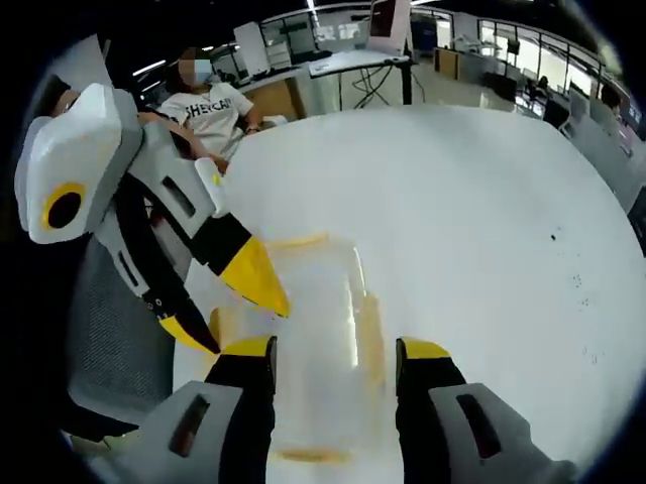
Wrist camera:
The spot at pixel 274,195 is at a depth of 34.7 centimeters.
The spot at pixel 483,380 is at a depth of 13.9 centimeters.
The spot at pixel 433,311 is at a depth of 19.6 centimeters.
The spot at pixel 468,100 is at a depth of 222.4 centimeters.
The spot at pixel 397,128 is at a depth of 40.9 centimeters.
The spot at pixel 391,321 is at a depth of 20.0 centimeters.
